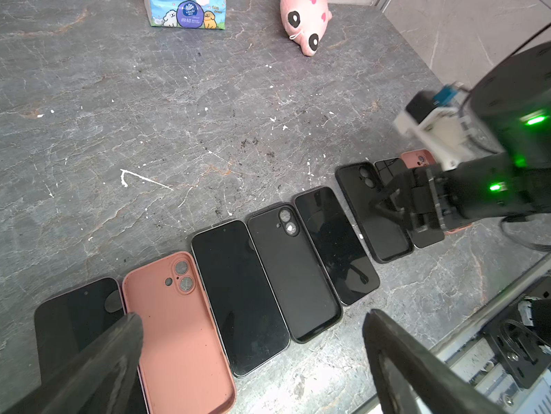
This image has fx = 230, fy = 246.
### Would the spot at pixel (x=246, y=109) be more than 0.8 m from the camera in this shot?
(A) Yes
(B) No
B

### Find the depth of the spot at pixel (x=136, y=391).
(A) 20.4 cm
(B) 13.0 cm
A

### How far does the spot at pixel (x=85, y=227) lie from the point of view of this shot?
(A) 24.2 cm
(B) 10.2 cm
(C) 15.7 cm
A

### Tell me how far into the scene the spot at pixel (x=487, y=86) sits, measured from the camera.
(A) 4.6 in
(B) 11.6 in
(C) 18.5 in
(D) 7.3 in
D

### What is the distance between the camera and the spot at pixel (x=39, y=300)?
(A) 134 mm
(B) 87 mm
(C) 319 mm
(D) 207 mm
D

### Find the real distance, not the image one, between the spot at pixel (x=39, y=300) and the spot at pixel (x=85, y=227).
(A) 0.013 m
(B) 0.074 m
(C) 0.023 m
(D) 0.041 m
B

